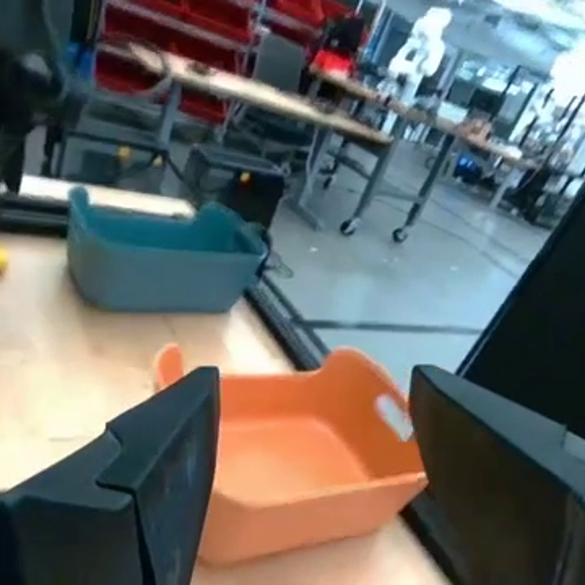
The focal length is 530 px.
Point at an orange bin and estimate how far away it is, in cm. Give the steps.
Position in the image: (294, 431)
Edge pixels: (282, 375), (318, 544)
Size in pixels = √((318 − 282)² + (544 − 375)²) = 173 px
Physical size ≈ 13.9 cm
Depth = focal length × physical size / size in pixels = 530 × 13.9 / 173 = 42.6 cm
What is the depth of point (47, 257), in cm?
57.3
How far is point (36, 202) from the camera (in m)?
0.635
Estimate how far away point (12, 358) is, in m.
0.423
